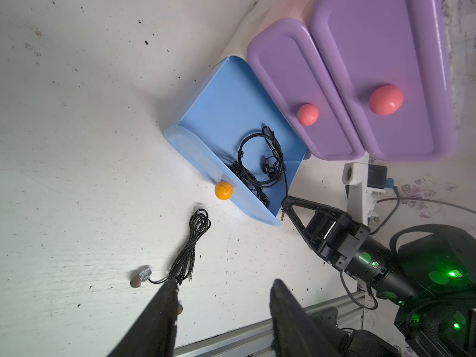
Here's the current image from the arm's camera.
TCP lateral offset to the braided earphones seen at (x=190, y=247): 4.6 centimeters left
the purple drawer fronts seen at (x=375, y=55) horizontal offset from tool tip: 11.8 centimeters right
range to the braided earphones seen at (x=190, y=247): 26.4 centimeters
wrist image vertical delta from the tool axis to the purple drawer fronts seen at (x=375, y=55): 9.6 centimeters up
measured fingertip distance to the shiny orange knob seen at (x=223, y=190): 15.7 centimeters
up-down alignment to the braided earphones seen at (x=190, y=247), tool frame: 11.0 centimeters down
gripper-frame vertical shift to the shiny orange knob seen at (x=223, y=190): 4.0 centimeters down
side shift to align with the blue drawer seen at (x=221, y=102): 0.5 centimeters left
